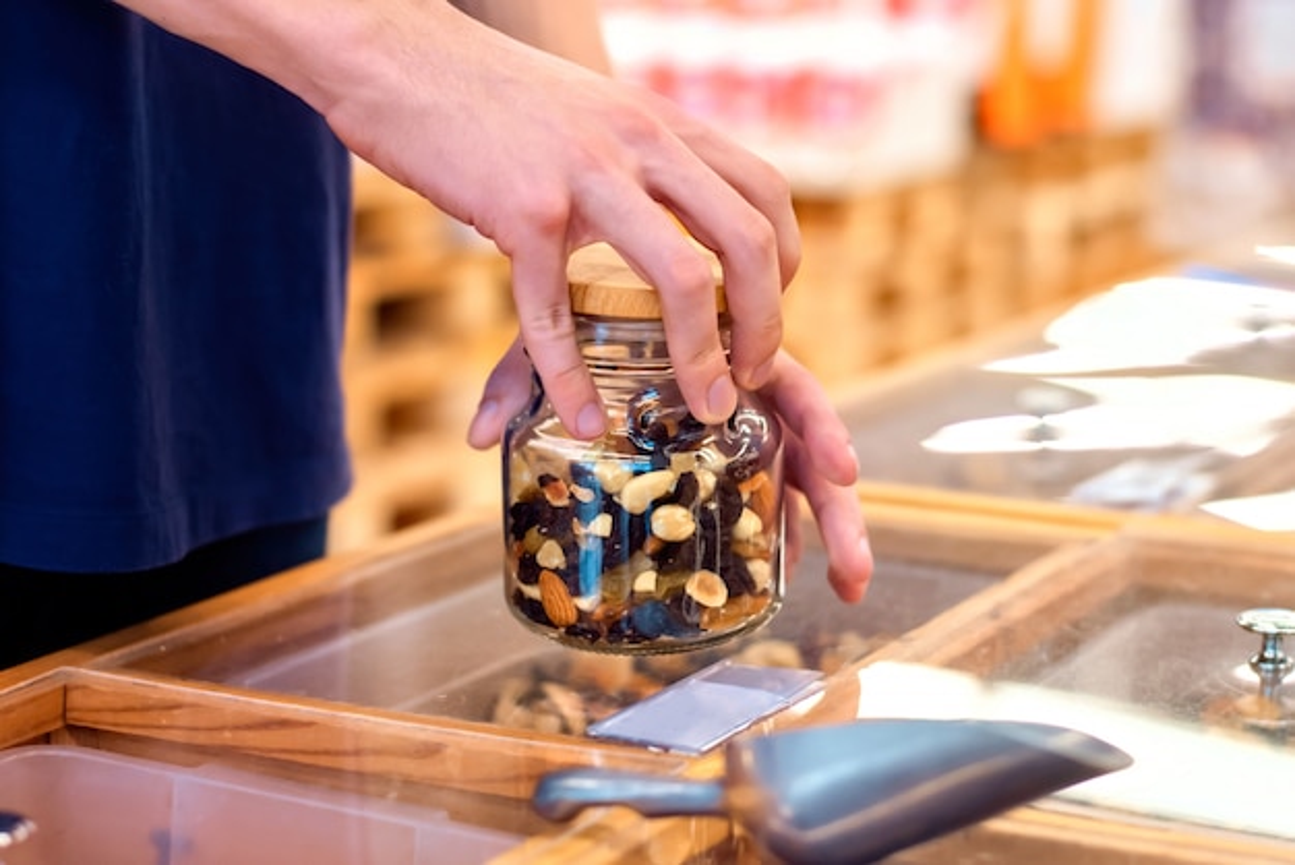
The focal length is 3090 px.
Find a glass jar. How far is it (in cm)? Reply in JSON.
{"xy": [640, 493], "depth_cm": 104.5}
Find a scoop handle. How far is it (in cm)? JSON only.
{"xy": [625, 793], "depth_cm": 91.0}
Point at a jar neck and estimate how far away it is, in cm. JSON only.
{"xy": [627, 350], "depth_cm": 105.3}
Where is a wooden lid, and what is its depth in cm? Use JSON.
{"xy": [621, 284], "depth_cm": 103.6}
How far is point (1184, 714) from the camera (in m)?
1.046
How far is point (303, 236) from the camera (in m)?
1.293
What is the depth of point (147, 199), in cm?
119.2
